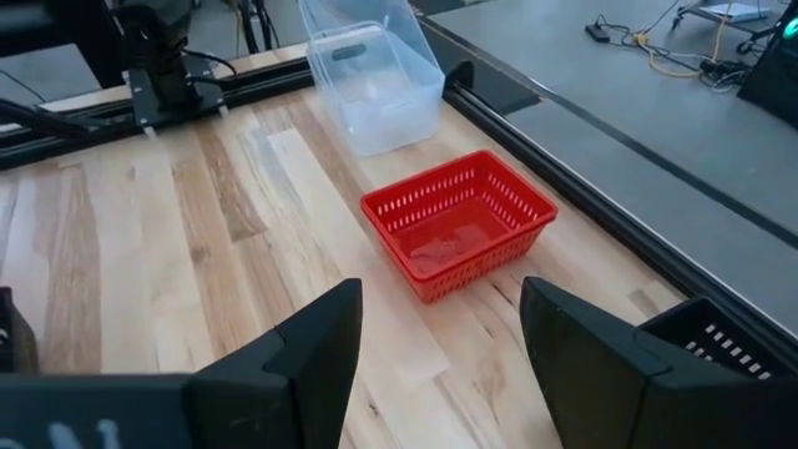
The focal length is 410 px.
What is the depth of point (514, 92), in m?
2.41
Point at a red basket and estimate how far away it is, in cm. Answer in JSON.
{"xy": [458, 218], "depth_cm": 44.7}
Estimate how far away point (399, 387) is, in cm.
32.8
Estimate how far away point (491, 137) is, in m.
0.56
